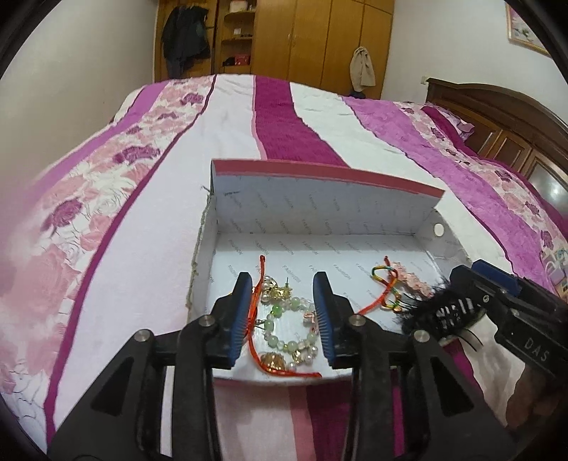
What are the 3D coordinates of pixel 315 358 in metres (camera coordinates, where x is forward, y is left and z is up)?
(0.139, -0.027, -0.099)

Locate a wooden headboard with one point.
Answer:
(504, 117)

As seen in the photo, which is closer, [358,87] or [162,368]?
[162,368]

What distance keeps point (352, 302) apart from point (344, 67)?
8.647ft

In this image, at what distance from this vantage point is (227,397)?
0.361 ft

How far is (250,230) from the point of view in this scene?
0.236 metres

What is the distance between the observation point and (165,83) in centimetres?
83.5

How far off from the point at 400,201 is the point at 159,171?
0.362 metres

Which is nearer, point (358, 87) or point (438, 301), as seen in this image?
point (438, 301)

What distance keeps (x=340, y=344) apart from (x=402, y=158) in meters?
0.627

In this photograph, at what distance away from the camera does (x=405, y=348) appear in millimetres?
61

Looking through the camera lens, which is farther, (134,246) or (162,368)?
(134,246)

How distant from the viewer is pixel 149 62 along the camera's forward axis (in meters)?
1.849

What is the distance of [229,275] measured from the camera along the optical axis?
19.1 cm

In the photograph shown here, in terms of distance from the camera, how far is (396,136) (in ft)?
2.575

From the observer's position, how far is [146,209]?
24.3 centimetres

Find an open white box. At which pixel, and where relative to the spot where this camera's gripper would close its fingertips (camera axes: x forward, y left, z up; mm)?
(320, 213), offset (100, -43, 48)

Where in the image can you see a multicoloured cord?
[387,281]

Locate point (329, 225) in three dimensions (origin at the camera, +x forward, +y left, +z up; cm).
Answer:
(24.3, -5.6, 0.0)

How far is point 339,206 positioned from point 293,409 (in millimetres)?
194

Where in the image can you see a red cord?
(254, 311)

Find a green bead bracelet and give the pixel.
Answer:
[288,330]
